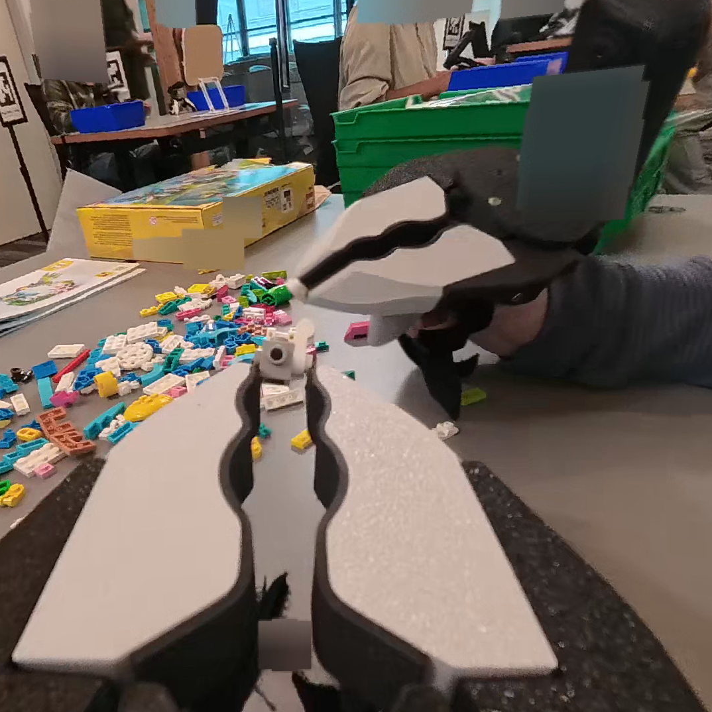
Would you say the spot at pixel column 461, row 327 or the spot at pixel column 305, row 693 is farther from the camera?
The spot at pixel column 461, row 327.
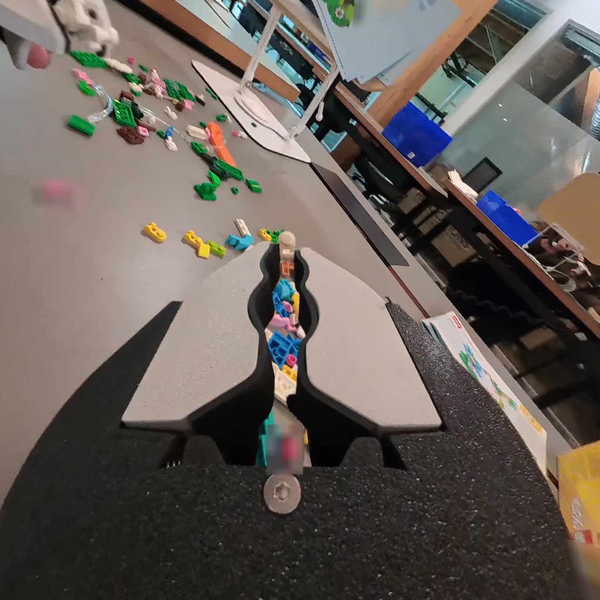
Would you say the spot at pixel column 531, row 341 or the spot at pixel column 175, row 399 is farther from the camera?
The spot at pixel column 531, row 341.
